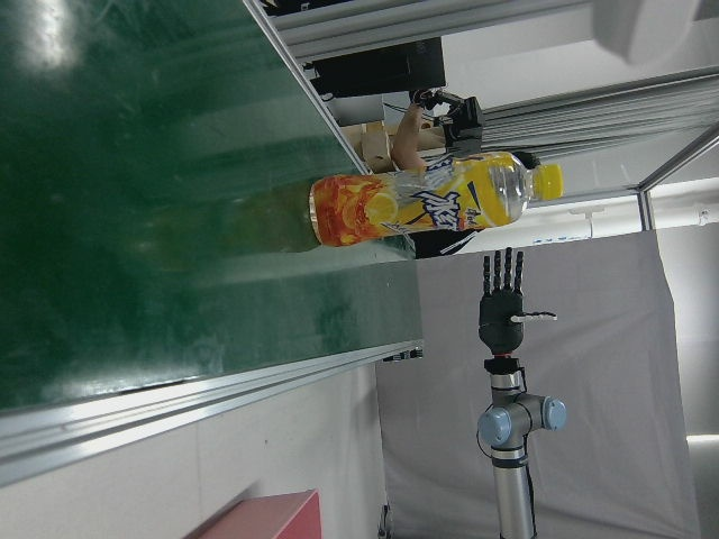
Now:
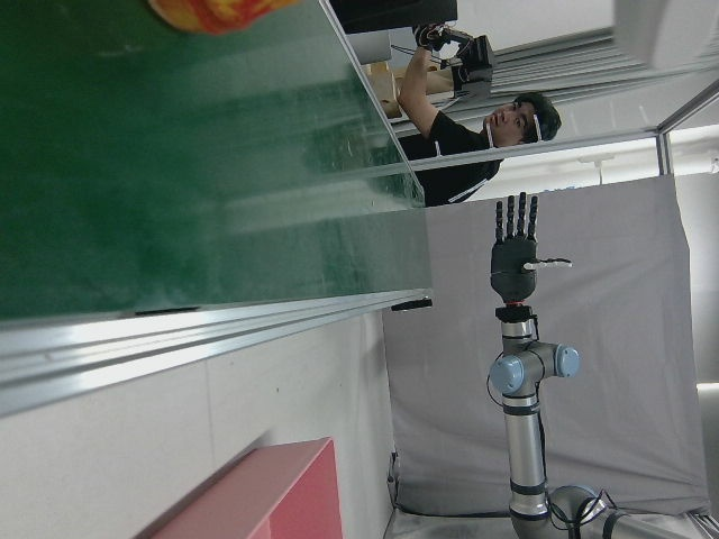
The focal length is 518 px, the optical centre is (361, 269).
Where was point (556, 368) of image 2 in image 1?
[544, 421]
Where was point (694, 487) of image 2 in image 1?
out of view
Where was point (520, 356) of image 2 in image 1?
[508, 408]
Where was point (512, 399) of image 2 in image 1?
[501, 451]
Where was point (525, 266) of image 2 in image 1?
[512, 319]
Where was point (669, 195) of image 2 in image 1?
[651, 250]
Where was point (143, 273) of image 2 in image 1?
[141, 360]
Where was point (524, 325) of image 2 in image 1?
[512, 377]
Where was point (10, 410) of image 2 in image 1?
[38, 475]
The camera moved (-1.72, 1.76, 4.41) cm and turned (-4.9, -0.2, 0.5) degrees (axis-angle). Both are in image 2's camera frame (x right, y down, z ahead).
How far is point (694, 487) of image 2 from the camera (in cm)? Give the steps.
Same point in image 1: out of view, so can't triangulate
Depth ≈ 154.0 cm
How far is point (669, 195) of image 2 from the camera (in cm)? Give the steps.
Same point in image 1: (651, 250)
Lens distortion: small
Corrected for the turn = (651, 250) rotated by (4.9, 0.2, -0.5) degrees = (655, 203)
Parallax in x = 655 − 669 = -14 px
Pixels from centre = 655 − 361 = 294 px
Depth = (focal length × move right − pixels from centre × move ahead) ÷ parallax = (518 × (-1.72) − 294 × 4.41) ÷ (-14) = (-890.96 − 1296.54) ÷ (-14) = -2187.5 ÷ (-14) = 156.2 cm
